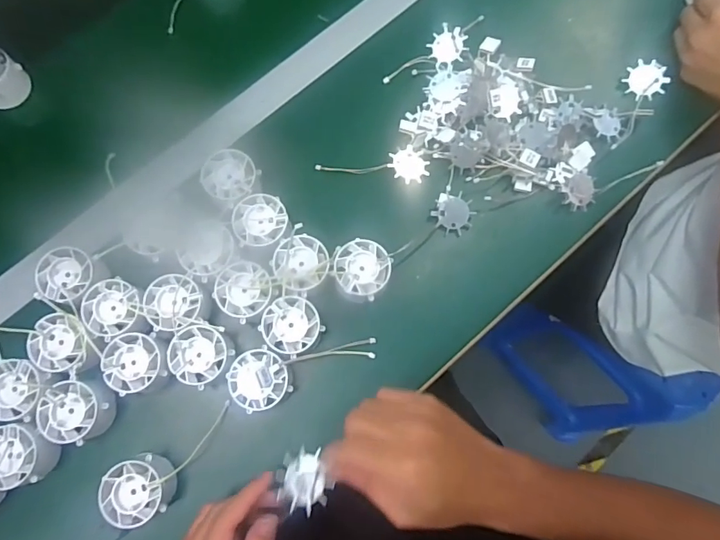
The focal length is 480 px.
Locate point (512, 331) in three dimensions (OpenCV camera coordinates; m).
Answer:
(0.306, 0.124, 0.983)

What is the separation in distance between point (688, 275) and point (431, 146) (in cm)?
34.6

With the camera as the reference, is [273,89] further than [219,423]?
Yes

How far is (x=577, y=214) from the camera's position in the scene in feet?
1.524

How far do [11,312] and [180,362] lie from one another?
18.5cm

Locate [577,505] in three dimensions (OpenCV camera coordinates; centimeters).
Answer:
(15.1, 16.4, 34.0)

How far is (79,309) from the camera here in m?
0.390

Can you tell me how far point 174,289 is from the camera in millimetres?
408

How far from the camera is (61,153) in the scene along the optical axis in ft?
1.856

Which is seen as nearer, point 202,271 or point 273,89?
point 202,271

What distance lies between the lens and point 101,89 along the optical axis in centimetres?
57.3

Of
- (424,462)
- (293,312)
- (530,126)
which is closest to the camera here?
(424,462)

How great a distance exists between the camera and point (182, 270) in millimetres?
414

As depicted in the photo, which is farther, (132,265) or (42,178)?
(42,178)

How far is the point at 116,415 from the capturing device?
0.411 meters

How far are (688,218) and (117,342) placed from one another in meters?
0.622

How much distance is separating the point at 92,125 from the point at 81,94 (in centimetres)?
3.7

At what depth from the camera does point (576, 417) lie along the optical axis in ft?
3.155

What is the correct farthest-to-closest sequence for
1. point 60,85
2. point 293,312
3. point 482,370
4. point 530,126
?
1. point 482,370
2. point 60,85
3. point 530,126
4. point 293,312

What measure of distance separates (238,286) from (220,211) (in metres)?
0.070

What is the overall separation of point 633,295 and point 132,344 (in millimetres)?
578

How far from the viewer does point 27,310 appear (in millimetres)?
438

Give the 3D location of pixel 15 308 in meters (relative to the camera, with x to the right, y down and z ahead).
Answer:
(-0.323, 0.036, 0.429)
